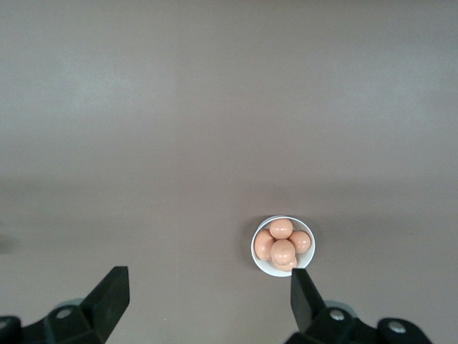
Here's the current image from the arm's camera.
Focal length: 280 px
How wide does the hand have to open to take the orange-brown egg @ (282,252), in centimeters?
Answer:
Approx. 4.1 centimeters.
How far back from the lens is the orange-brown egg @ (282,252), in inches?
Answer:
Approx. 19.0 inches.
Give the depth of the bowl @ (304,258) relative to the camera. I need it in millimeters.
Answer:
Approx. 516 millimeters.
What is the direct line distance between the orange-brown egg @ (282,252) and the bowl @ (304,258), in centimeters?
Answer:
Approx. 6.1 centimeters.
